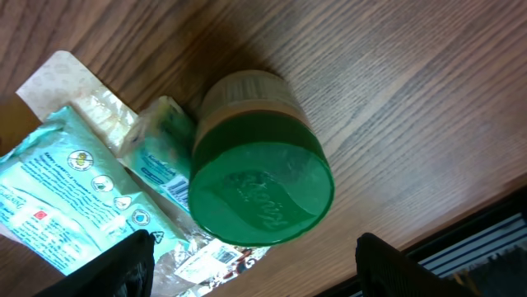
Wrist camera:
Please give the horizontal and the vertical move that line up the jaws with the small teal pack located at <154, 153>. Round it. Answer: About 5 cm left and 1 cm up.
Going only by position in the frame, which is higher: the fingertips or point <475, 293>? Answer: The fingertips are higher in the frame.
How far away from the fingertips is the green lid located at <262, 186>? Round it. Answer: Close to 3 cm.
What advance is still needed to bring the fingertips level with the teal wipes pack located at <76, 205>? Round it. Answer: Approx. 7 cm.
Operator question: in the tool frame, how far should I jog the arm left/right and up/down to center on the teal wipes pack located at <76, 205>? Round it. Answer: The gripper should go 12 cm left and 3 cm down.
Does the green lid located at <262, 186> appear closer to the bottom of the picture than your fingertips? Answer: No.
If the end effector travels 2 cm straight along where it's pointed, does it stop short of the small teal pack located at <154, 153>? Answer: Yes
